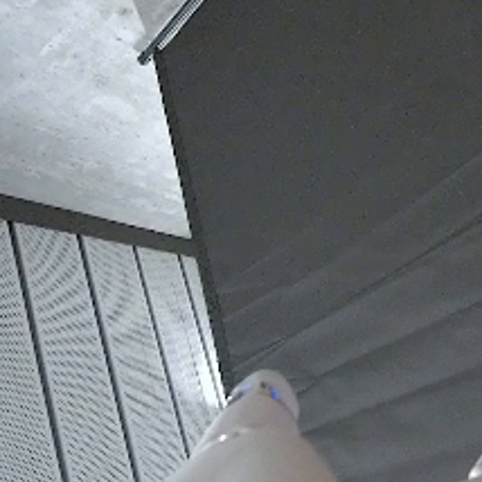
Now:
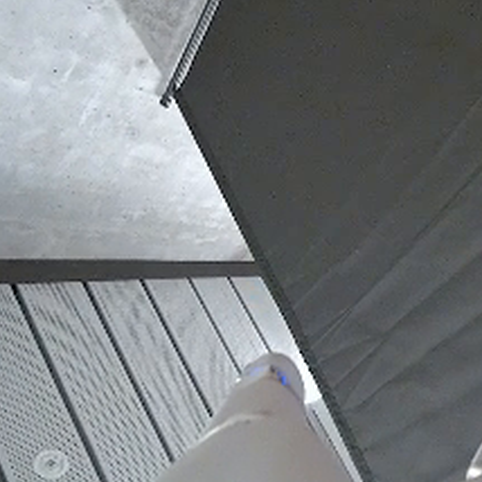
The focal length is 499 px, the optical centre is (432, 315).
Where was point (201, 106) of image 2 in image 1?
[179, 75]
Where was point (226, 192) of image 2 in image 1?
[183, 173]
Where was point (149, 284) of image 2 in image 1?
[86, 242]
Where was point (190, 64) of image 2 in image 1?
[179, 28]
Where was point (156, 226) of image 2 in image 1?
[108, 183]
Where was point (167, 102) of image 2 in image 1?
[145, 60]
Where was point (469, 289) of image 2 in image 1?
[415, 359]
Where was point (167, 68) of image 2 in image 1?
[153, 26]
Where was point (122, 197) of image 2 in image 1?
[75, 143]
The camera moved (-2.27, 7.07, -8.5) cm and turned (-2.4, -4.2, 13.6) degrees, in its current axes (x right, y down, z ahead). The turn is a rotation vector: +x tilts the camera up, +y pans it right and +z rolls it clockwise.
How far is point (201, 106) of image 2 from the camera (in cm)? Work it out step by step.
Match in image 1: (179, 75)
Lens distortion: small, but non-square pixels can throw off triangulation
Depth ≈ 124.9 cm
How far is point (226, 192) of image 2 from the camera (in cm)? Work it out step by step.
Match in image 1: (183, 173)
Lens distortion: small, but non-square pixels can throw off triangulation
Depth ≈ 120.2 cm
